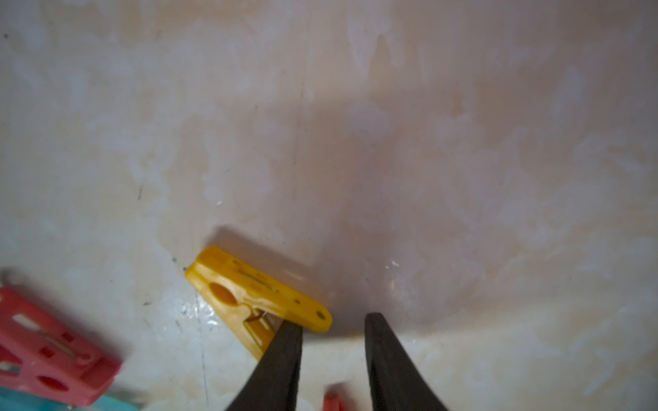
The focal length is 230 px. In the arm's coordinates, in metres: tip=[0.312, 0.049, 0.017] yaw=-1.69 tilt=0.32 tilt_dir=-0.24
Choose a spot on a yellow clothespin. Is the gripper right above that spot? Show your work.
Yellow clothespin: pixel (241, 293)
Going straight down, the gripper lands at: (340, 326)
Offset right in the image ≈ -0.038 m
Offset up in the image ≈ 0.022 m
Image right, in the arm's axes = (cos(yaw), sin(yaw)) = (cos(-1.69), sin(-1.69)) = (-0.119, -0.993)
Image up, in the arm's axes = (-sin(yaw), cos(yaw)) = (0.993, -0.119)
Move = offset right × image right + offset up × image up = -0.038 × (-0.119, -0.993) + 0.022 × (0.993, -0.119) = (0.026, 0.035) m
Target = tip + move = (0.312, 0.049) + (0.026, 0.035) = (0.338, 0.084) m
Length of the move = √(0.026² + 0.035²) = 0.044 m
Lined up (within 0.02 m)? 0.044 ≥ 0.02, so no
